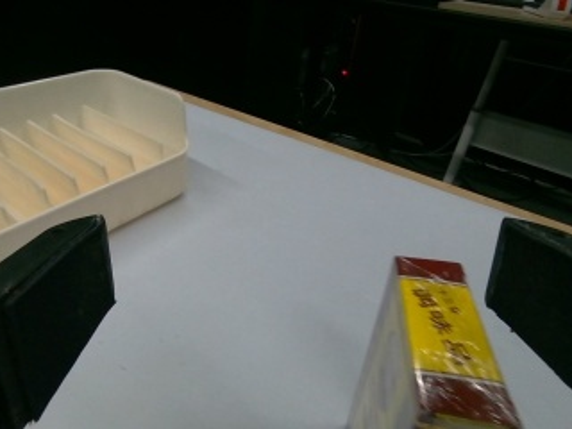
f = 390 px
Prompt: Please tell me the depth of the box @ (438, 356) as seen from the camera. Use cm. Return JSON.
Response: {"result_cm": 10.6}

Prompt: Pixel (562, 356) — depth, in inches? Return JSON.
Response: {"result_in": 3.1}

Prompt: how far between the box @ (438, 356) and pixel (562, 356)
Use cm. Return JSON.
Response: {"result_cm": 3.3}

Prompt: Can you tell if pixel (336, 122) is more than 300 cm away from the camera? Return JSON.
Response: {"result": false}

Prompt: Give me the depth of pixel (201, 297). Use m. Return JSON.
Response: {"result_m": 0.271}

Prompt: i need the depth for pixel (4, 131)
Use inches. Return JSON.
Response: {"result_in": 12.6}

